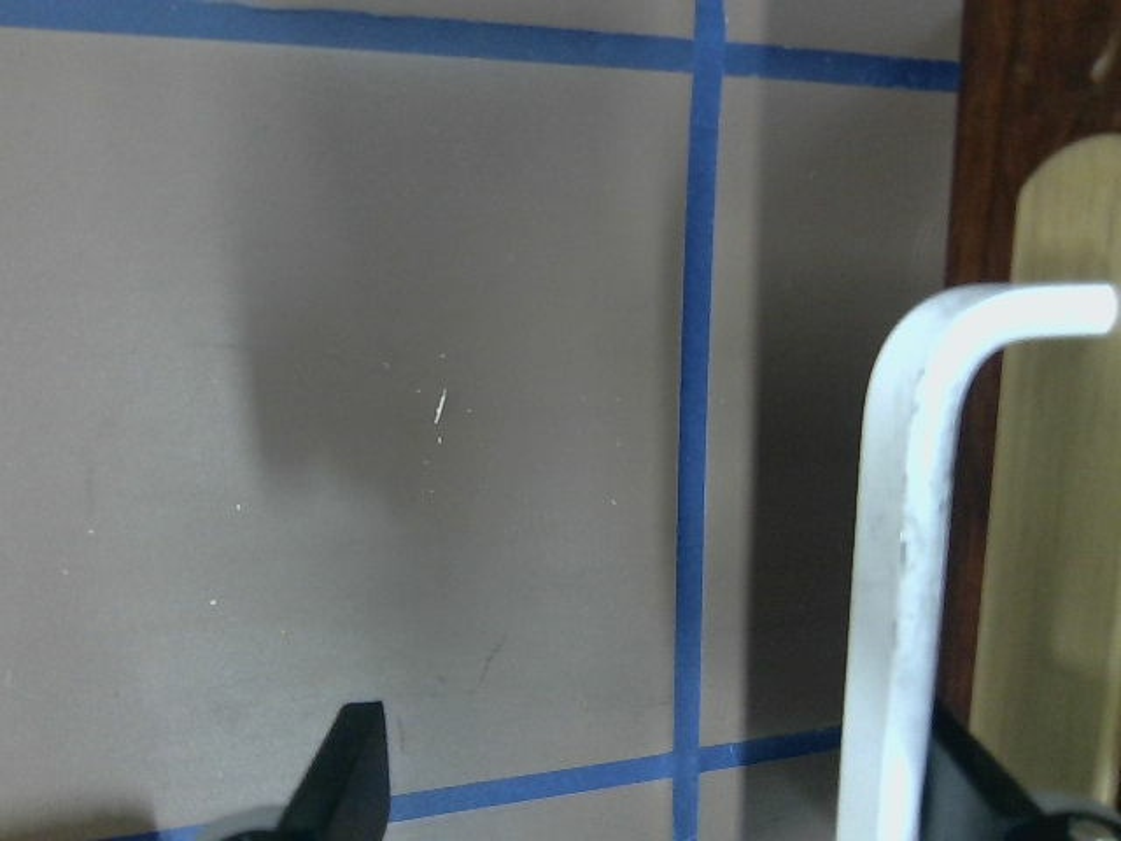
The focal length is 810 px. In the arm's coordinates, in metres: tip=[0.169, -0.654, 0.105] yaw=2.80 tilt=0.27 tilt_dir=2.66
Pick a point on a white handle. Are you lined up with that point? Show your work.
White handle: at (902, 526)
Going straight down, the gripper lands at: (517, 552)
Error right in the image ≈ 0.047 m
Error up in the image ≈ 0.039 m
Image right, in the arm's axes = (cos(yaw), sin(yaw)) = (cos(2.80), sin(2.80)) = (-0.942, 0.335)
Image up, in the arm's axes = (-sin(yaw), cos(yaw)) = (-0.335, -0.942)
Move = error right × image right + error up × image up = 0.047 × (-0.942, 0.335) + 0.039 × (-0.335, -0.942) = (-0.057, -0.021) m
Goal = tip + move = (0.169, -0.654) + (-0.057, -0.021) = (0.112, -0.675) m
Length of the move = √((-0.057)² + (-0.021)²) = 0.061 m
Lined up (within 0.02 m)? 0.061 ≥ 0.02, so no
